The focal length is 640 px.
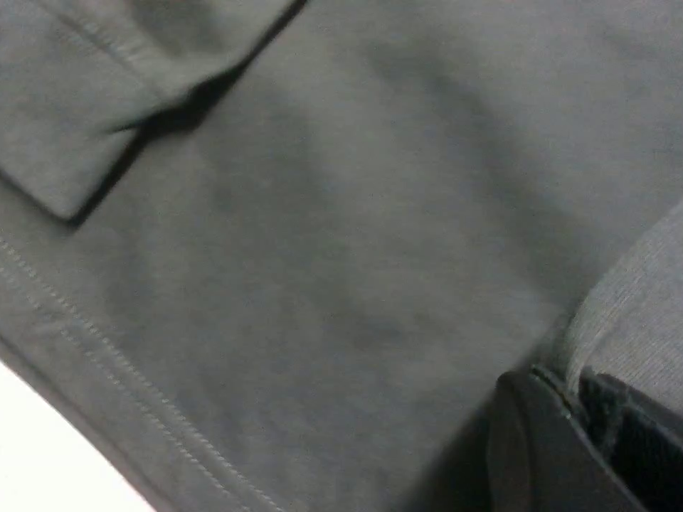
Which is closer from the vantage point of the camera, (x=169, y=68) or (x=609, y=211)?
(x=609, y=211)

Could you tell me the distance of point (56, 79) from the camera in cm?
21.3

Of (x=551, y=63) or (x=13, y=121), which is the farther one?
(x=13, y=121)

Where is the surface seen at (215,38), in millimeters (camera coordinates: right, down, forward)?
(-40, -69, 205)

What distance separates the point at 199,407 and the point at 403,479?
0.067m

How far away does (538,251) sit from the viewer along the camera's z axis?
19.1 cm

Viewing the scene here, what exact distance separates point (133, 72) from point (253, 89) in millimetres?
42

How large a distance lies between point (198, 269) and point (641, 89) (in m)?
0.142

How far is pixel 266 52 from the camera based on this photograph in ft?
0.663

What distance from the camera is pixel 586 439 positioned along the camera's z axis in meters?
0.096

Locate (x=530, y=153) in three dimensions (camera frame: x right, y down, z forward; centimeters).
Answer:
(5.4, -3.0, 18.9)

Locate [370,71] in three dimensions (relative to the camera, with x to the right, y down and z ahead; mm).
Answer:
(9, -56, 196)

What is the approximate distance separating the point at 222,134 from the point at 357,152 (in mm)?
44

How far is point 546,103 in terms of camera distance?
190 mm

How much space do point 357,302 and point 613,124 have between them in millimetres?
90

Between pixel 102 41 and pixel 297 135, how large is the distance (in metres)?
0.074

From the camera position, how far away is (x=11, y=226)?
8.36 inches

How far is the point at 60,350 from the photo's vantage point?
20.8 cm

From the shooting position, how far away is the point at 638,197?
187mm

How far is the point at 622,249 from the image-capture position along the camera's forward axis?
18.6 centimetres
